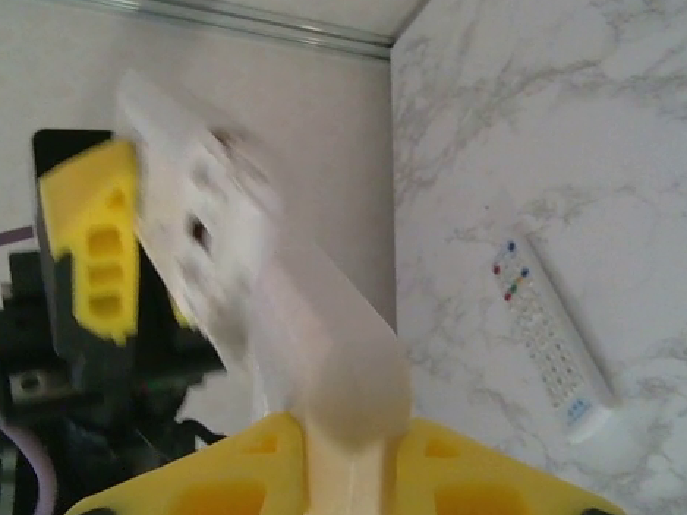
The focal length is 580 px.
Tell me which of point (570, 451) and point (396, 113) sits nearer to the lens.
Point (570, 451).
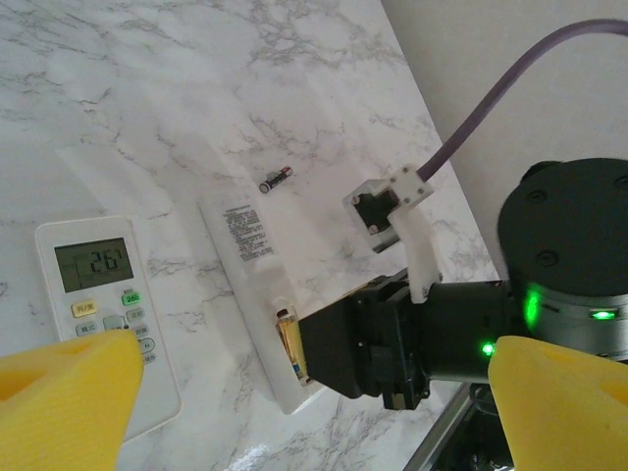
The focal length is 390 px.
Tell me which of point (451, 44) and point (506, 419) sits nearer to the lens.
Point (506, 419).
